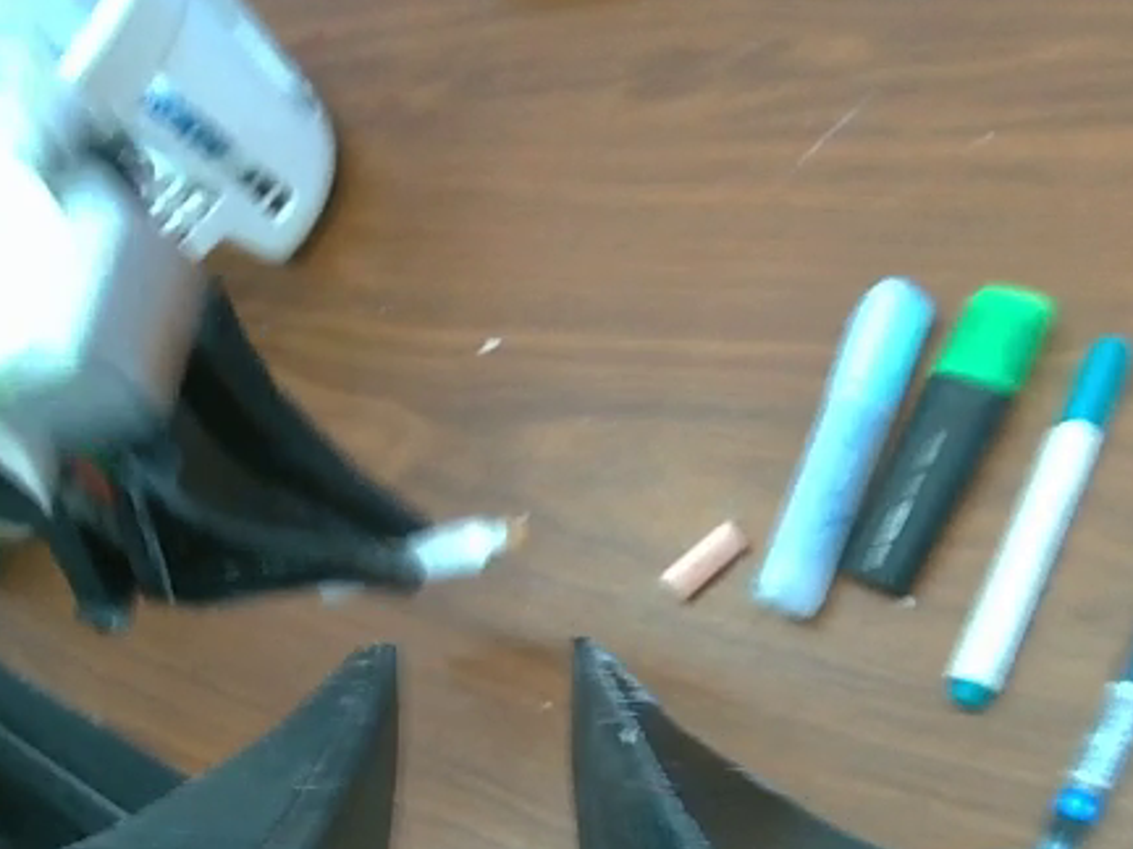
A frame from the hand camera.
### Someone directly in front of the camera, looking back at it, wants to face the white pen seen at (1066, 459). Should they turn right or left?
left

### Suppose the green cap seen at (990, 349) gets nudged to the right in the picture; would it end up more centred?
no

